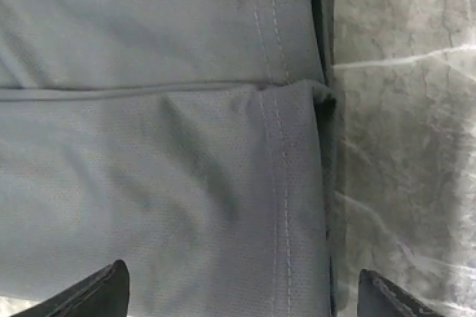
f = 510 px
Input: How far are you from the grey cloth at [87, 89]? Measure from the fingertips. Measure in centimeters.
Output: 11.1 cm
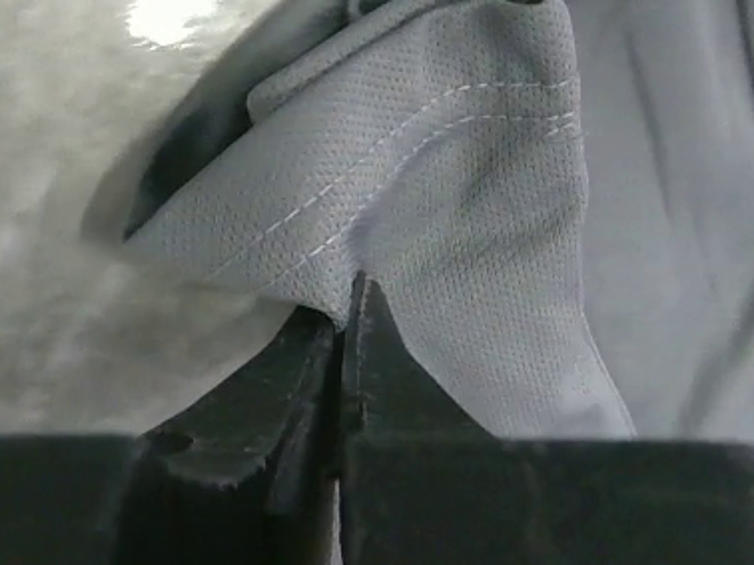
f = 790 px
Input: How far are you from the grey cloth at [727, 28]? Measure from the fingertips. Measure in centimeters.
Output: 11.1 cm
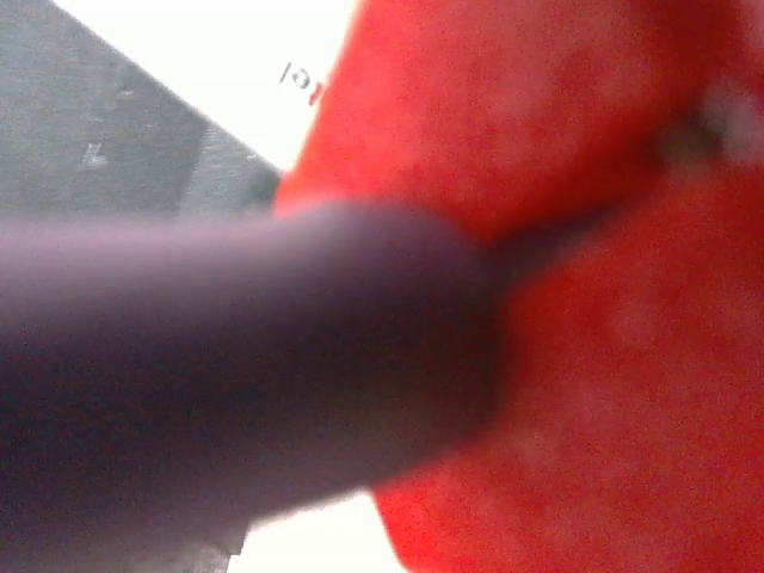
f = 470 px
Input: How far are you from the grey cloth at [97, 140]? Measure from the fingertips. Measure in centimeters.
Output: 10.4 cm
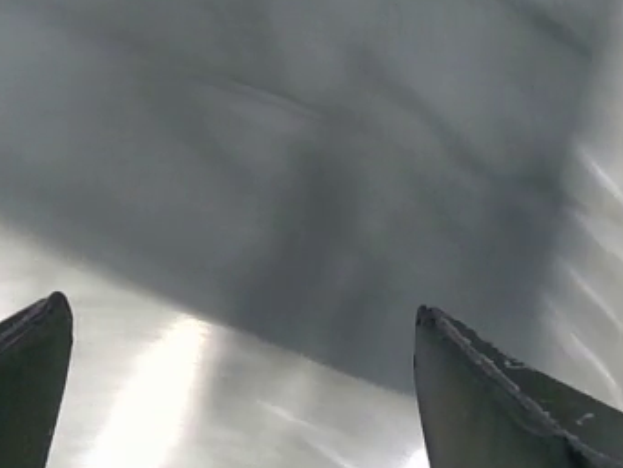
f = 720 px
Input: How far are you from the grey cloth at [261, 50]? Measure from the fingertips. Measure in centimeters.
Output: 16.6 cm
